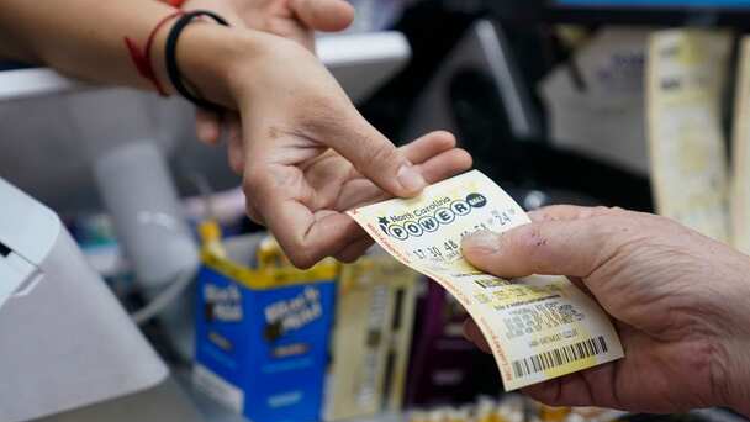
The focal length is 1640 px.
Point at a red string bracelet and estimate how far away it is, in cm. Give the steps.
Pixel: (147, 51)
Edges: (144, 77), (159, 20)
Apparent size = sqrt((159 - 144)^2 + (77 - 20)^2) = 59 px
Real size ≈ 3.7 cm
Distance from the camera = focal length * real size / apparent size = 1640 * 3.7 / 59 = 102.8 cm
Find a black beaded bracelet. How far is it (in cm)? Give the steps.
Pixel: (175, 66)
Edges: (186, 12), (190, 101)
Apparent size = sqrt((190 - 186)^2 + (101 - 12)^2) = 89 px
Real size ≈ 5.6 cm
Distance from the camera = focal length * real size / apparent size = 1640 * 5.6 / 89 = 103.2 cm
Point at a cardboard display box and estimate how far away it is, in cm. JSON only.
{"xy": [263, 336], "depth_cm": 108.0}
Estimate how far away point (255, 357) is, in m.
1.084
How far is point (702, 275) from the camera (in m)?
0.885
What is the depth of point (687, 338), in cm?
90.3
